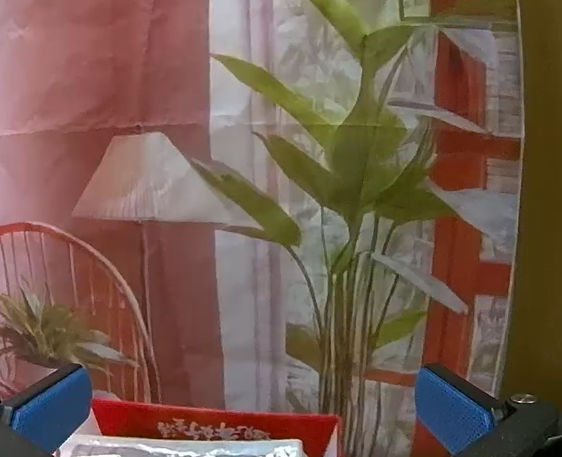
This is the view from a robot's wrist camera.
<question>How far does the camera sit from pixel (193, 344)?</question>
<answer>75.6 centimeters</answer>
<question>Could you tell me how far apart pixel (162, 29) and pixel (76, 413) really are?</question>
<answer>64.4 centimeters</answer>
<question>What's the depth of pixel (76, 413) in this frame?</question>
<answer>11.4 centimeters</answer>
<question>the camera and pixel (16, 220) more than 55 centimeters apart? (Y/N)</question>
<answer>Y</answer>
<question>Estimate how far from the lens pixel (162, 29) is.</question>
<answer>65.5 centimeters</answer>
